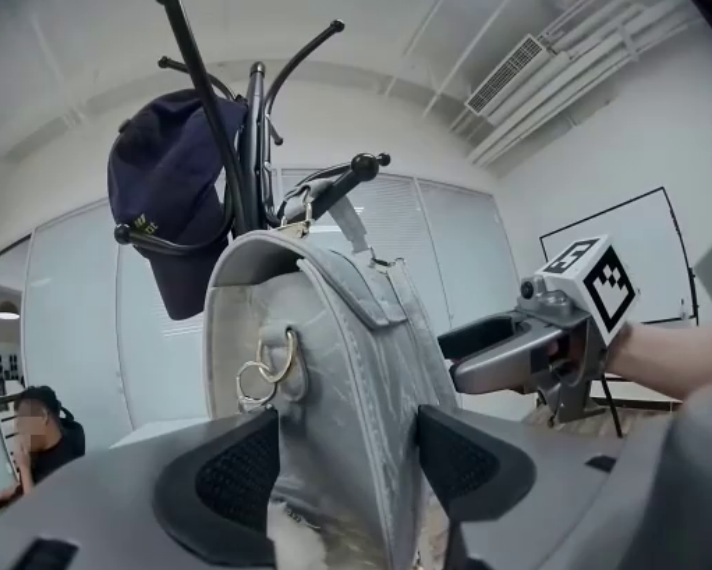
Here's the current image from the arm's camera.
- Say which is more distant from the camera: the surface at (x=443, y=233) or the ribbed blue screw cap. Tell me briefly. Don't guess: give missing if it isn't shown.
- missing
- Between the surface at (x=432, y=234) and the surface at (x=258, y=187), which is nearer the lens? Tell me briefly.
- That would be the surface at (x=258, y=187).
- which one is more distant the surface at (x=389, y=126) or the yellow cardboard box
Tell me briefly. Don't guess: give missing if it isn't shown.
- missing
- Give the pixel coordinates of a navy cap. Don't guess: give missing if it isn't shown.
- (x=166, y=208)
